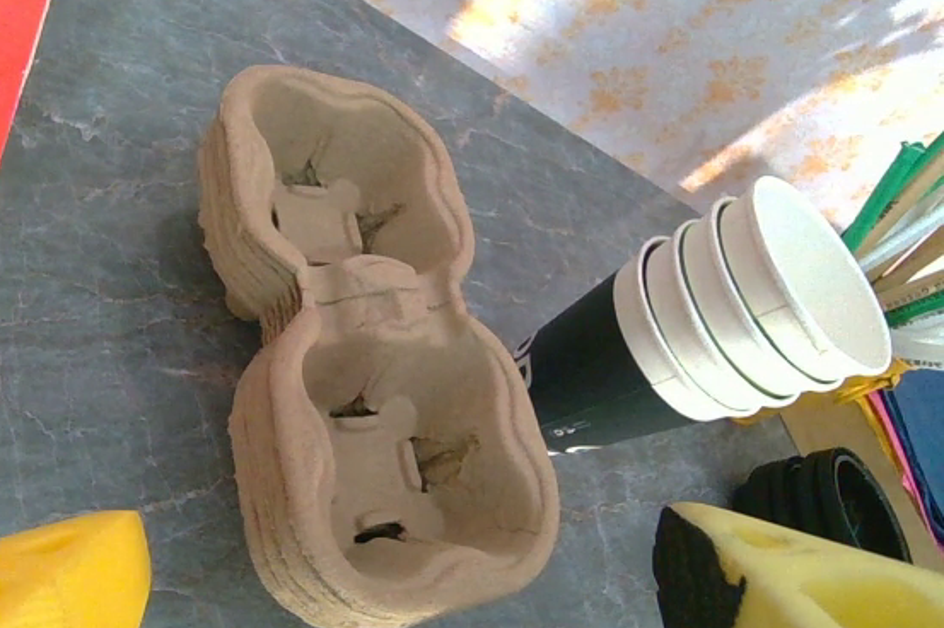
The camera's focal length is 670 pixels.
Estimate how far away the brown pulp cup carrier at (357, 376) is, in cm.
23.9
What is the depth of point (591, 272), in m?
0.475
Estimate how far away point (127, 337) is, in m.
0.263
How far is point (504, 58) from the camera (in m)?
0.538
